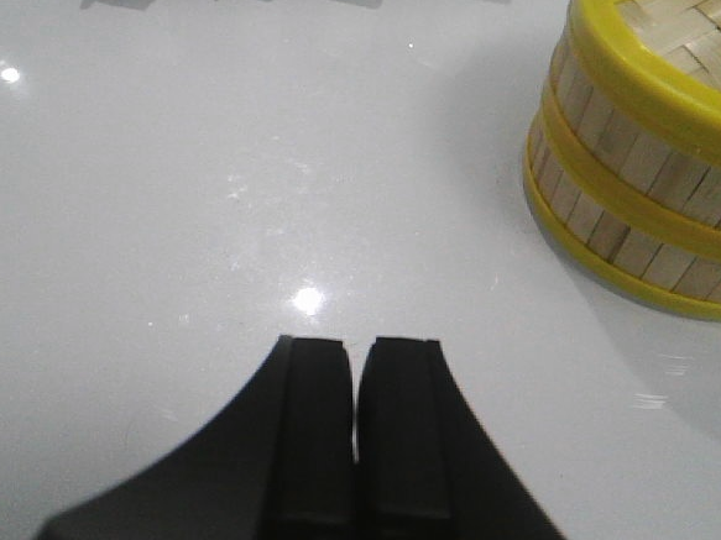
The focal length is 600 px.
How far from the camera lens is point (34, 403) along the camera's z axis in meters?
0.34

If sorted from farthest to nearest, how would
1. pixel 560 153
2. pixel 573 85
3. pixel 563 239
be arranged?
pixel 563 239, pixel 560 153, pixel 573 85

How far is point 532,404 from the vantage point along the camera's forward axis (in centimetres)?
33.4

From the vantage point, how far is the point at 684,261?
0.33m

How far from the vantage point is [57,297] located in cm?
37.3

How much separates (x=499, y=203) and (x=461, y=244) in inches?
1.77

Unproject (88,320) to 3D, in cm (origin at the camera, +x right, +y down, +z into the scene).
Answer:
(-16.2, 3.0, 36.4)

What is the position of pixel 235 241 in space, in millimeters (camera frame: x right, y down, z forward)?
(-82, -19, 396)

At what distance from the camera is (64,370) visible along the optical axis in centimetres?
34.6

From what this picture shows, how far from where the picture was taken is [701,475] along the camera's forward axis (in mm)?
313

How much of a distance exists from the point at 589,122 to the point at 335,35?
274mm

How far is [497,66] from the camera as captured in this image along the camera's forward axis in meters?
0.50

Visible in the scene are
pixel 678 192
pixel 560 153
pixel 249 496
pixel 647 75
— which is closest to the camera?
pixel 249 496

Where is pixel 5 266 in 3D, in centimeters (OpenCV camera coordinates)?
(-22.5, -0.3, 38.7)

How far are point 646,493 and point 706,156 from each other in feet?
0.55

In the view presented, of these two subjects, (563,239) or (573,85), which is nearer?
(573,85)

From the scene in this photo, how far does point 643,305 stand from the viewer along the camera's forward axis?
1.209ft

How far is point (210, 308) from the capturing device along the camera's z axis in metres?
0.37

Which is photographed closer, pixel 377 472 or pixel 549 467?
pixel 377 472

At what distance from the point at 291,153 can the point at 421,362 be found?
35.4 cm

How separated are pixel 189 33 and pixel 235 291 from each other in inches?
10.83

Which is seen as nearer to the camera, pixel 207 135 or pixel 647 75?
pixel 647 75

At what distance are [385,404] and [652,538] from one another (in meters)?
0.27
